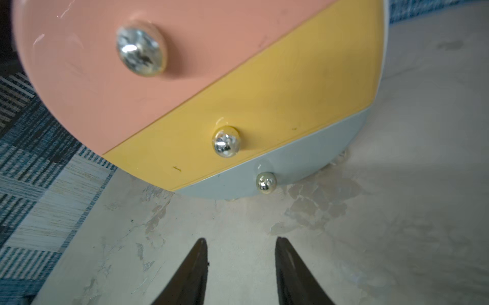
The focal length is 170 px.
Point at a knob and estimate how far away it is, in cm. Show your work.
Pixel: (226, 140)
Opposite edges: (222, 127), (231, 156)
Apparent size = sqrt((231 - 222)^2 + (156 - 127)^2) = 30 px
True size ≈ 2.0 cm
Distance = focal length * true size / apparent size = 170 * 2.0 / 30 = 11.3 cm
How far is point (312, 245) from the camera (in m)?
0.191
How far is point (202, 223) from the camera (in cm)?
28.4
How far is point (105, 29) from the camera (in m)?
0.077
